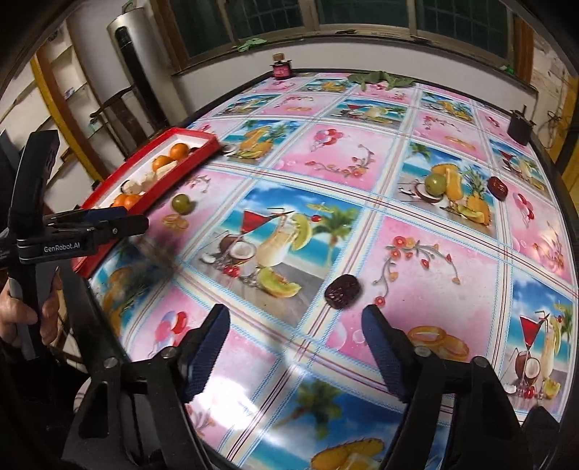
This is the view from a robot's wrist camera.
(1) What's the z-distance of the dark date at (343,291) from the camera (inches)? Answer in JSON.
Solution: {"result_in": 5.9}
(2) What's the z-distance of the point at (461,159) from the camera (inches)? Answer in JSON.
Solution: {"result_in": 8.8}
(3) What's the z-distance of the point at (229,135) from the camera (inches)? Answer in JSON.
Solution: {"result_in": 13.8}
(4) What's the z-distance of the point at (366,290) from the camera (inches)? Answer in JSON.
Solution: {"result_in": 6.3}
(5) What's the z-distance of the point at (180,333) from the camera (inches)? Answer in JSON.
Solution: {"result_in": 6.3}
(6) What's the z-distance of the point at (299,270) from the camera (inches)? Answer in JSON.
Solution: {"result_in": 7.0}
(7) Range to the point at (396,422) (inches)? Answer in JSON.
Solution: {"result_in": 4.0}
